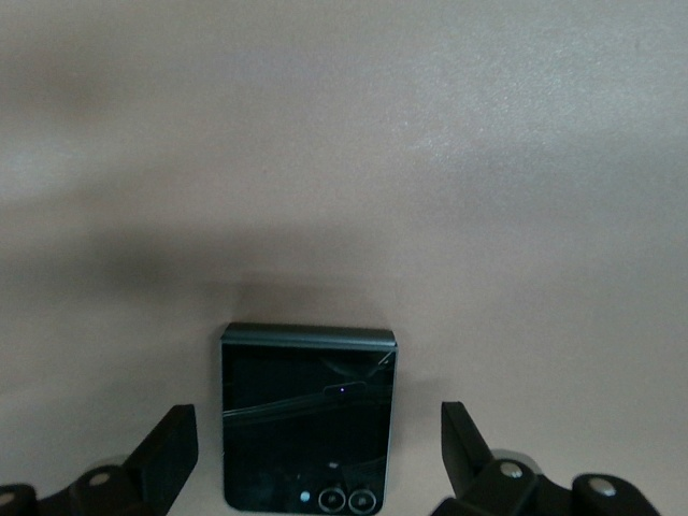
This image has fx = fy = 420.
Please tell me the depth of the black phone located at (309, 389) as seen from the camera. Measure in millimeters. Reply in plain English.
The black phone located at (309, 389) sits about 168 mm away.
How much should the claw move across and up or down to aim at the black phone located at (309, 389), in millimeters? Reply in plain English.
4 mm to the left and 7 mm up, then it's aligned.
